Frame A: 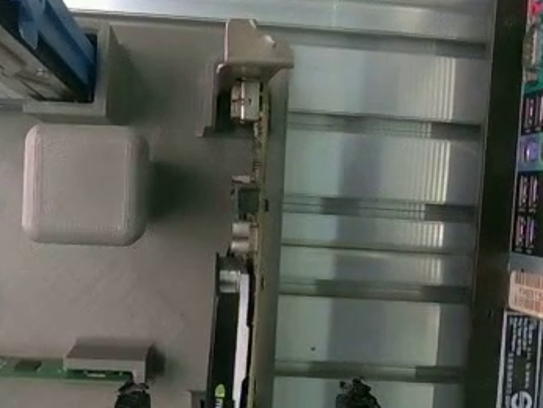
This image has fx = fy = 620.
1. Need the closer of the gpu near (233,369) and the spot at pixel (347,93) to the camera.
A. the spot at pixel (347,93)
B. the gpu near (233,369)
B.
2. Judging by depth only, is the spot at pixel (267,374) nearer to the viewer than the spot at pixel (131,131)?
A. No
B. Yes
A.
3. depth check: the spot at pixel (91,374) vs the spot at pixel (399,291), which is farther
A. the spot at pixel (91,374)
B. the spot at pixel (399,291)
B.
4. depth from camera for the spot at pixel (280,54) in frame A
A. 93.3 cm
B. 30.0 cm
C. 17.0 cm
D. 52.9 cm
C.
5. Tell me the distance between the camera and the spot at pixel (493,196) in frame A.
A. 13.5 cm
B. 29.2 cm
B.
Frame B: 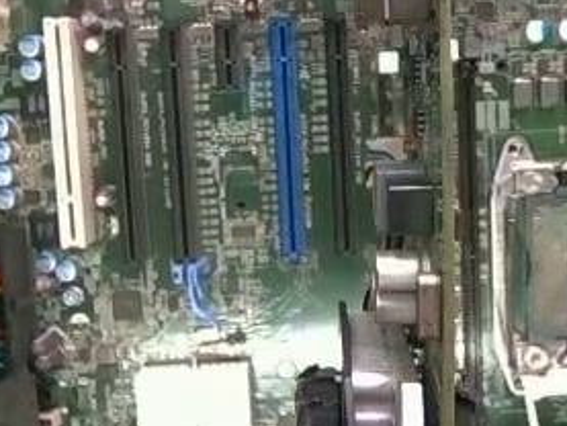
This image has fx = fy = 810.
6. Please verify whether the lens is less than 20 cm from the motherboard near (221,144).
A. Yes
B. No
B.
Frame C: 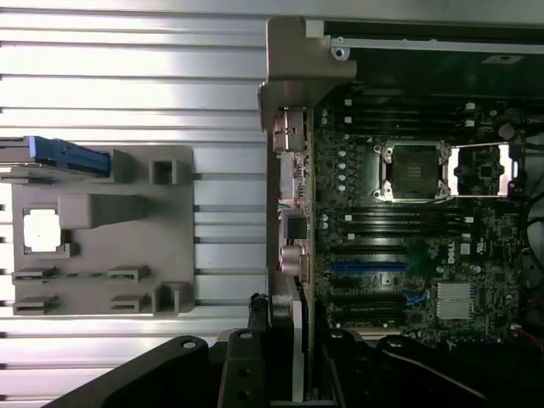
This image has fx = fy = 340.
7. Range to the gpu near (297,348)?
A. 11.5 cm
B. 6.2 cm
A.
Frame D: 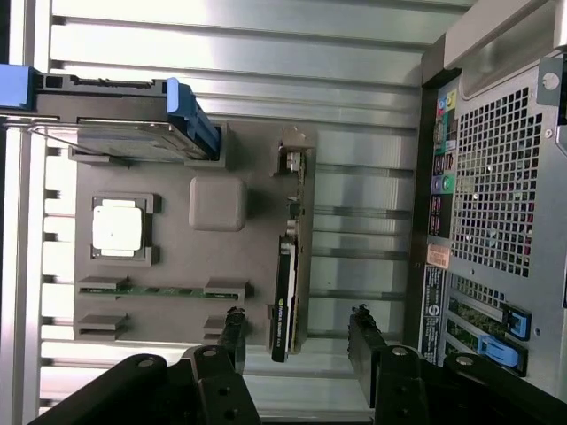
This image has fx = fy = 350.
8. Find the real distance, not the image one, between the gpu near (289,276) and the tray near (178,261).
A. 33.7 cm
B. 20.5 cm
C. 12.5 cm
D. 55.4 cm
C.
